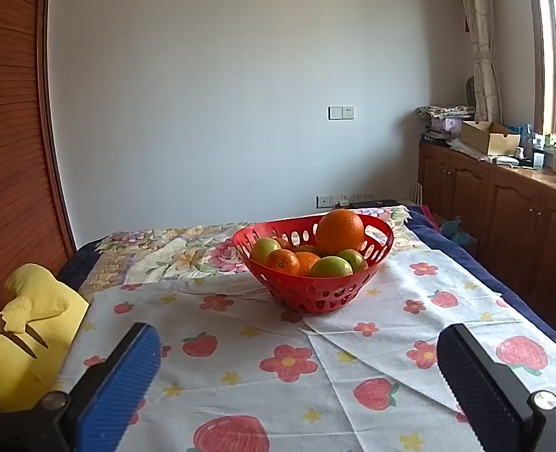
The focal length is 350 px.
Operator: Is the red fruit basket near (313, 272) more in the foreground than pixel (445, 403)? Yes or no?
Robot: no
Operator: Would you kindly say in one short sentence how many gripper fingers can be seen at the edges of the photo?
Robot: Two gripper fingers can be seen.
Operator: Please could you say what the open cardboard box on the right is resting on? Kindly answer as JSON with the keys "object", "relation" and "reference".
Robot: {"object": "open cardboard box", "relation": "on", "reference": "wooden cabinet"}
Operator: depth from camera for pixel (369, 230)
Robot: It's about 0.573 m away.
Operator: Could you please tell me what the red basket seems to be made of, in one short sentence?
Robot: The red basket seems to be made of plastic.
